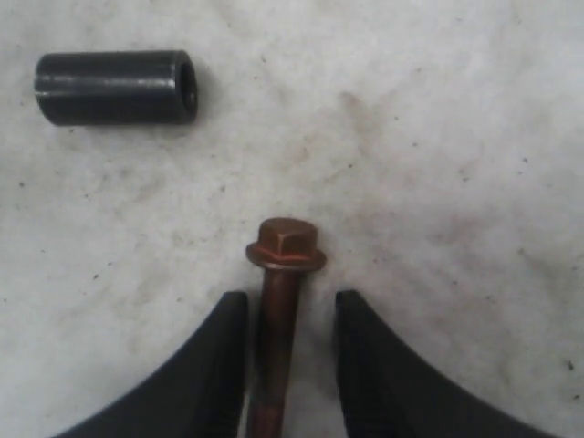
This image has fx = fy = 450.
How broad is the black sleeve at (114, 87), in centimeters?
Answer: Best guess: 1.7cm.
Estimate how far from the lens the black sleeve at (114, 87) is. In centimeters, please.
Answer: 10.4cm from the camera.
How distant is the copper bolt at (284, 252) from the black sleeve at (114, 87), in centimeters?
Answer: Approximately 5.5cm.
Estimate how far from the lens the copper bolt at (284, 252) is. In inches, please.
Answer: Depth: 4.1in.
